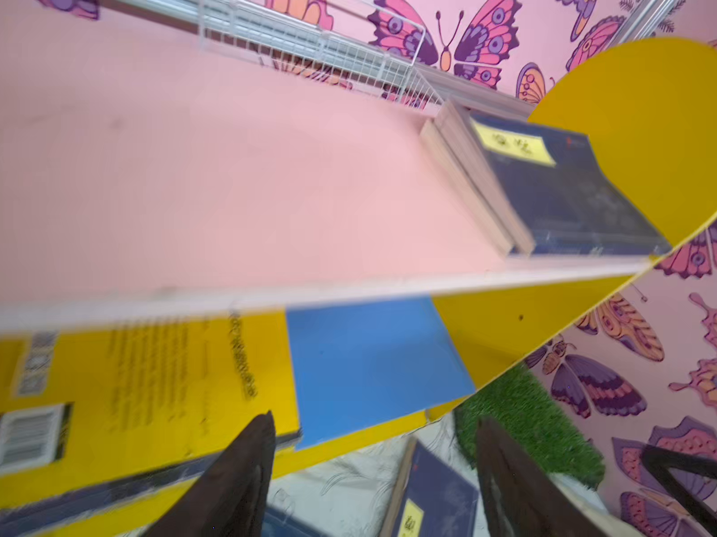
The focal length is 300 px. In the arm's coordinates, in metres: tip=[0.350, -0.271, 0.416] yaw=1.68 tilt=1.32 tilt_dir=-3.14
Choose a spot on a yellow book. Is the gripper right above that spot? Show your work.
Yellow book: pixel (87, 409)
Going straight down, the gripper lands at: (377, 433)
Offset right in the picture: about -0.148 m
Offset up in the picture: about 0.056 m
Picture right, in the arm's axes = (cos(yaw), sin(yaw)) = (cos(1.68), sin(1.68)) = (-0.109, 0.994)
Picture up, in the arm's axes = (-sin(yaw), cos(yaw)) = (-0.994, -0.109)
Move = offset right * picture right + offset up * picture up = -0.148 * (-0.109, 0.994) + 0.056 * (-0.994, -0.109) = (-0.040, -0.153) m
New position = tip + move = (0.350, -0.271) + (-0.040, -0.153) = (0.310, -0.424) m
Length of the move = sqrt((-0.040)^2 + (-0.153)^2) = 0.158 m
Lined up (within 0.02 m)? 0.158 >= 0.02, so no
